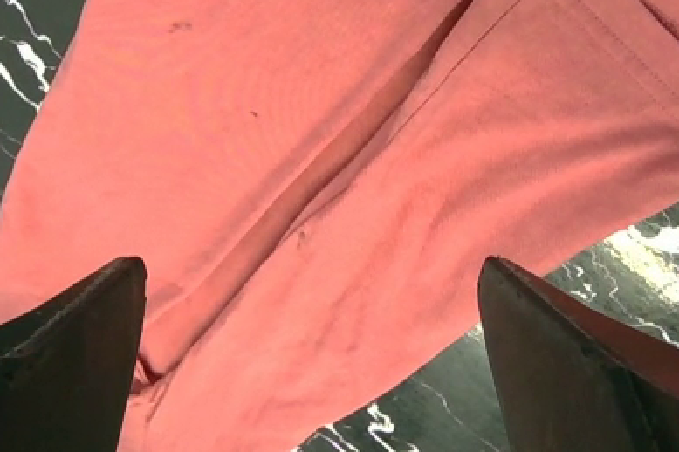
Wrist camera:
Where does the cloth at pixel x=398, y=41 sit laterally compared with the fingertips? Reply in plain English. Relative to the jaws, the side-to-side position of the cloth at pixel x=398, y=41 is 1.4 in to the right.
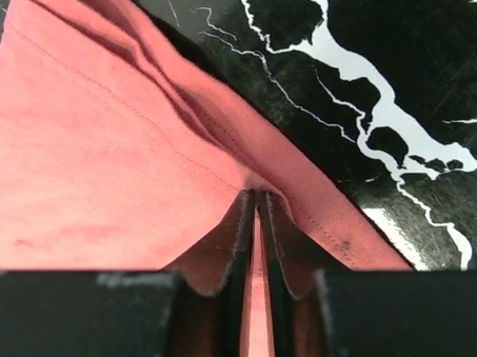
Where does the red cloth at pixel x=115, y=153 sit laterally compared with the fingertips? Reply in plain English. Relative to the jaws, the side-to-side position of the red cloth at pixel x=115, y=153 is 2.2 in to the left.
